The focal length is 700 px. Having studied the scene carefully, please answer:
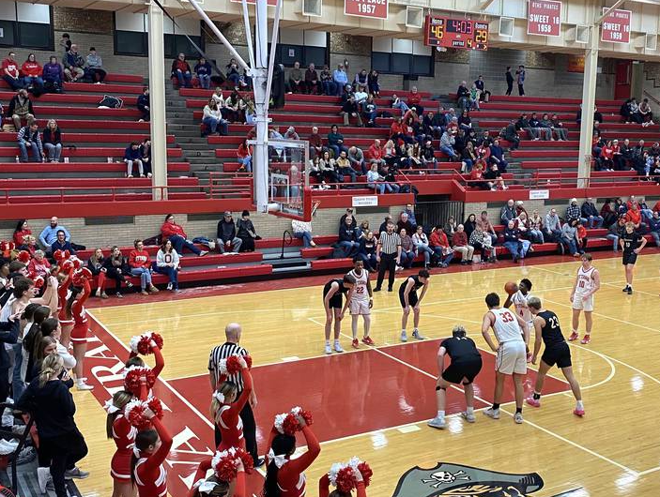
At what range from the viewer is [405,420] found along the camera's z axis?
967 cm

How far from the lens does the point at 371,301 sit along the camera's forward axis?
514 inches

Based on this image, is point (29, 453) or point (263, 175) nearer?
point (29, 453)

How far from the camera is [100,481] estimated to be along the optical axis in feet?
25.1

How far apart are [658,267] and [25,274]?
60.5 ft

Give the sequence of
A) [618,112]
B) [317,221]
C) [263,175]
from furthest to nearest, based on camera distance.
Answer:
1. [618,112]
2. [317,221]
3. [263,175]

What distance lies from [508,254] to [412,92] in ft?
31.3

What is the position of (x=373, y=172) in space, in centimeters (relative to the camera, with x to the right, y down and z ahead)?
(143, -253, 2335)

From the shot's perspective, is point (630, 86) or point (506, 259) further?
point (630, 86)

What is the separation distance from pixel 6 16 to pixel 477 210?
1797 cm

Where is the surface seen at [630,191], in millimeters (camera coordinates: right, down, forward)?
(11959, -2264, 28336)

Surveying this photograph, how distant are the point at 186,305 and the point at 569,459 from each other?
9.92 meters

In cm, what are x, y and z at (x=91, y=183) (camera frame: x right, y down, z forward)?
(-673, -184, 1971)

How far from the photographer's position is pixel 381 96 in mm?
30501

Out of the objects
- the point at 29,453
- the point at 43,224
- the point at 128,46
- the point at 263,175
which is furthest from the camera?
the point at 128,46

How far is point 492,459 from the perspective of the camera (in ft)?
27.9

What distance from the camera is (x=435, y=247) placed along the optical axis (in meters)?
21.8

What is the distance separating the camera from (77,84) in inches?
932

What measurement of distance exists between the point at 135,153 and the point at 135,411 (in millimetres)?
16477

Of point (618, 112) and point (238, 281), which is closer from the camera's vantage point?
point (238, 281)

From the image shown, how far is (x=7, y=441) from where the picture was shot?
7.72 metres

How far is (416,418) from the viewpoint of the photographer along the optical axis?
9.75m

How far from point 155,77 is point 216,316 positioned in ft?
25.6
